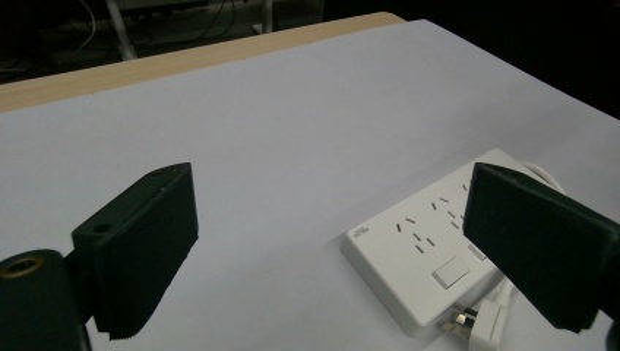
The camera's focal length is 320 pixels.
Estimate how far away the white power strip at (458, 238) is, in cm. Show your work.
Physical span: about 8.6 cm
Opposite edges: (422, 191), (487, 276)
Span in pixels = sqrt((487 - 422)^2 + (276 - 191)^2) = 107 px
Depth = focal length * physical span / span in pixels = 320 * 8.6 / 107 = 25.7 cm
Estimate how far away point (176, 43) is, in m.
1.61
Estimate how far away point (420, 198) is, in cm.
28.7
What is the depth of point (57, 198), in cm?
27.4
